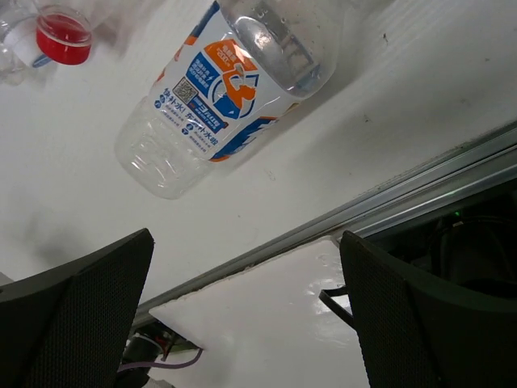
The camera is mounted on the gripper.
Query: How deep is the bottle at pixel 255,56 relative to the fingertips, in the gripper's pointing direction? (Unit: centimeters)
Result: 6.5 cm
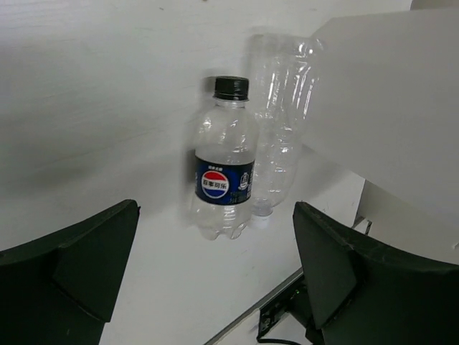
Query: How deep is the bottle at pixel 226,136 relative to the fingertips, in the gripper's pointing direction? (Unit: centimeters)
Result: 10.2 cm
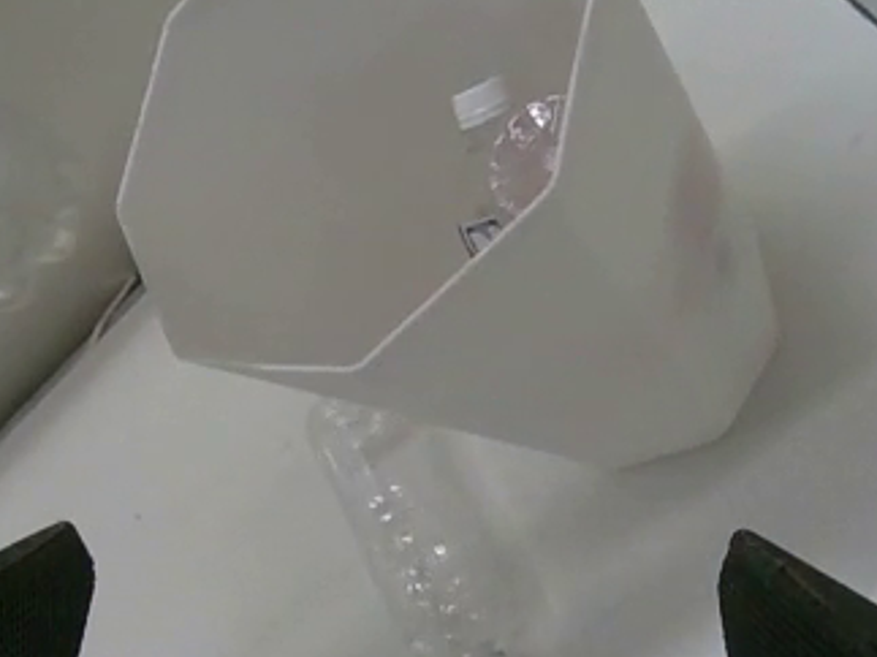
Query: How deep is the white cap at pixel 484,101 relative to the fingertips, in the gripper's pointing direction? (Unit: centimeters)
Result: 36.8 cm
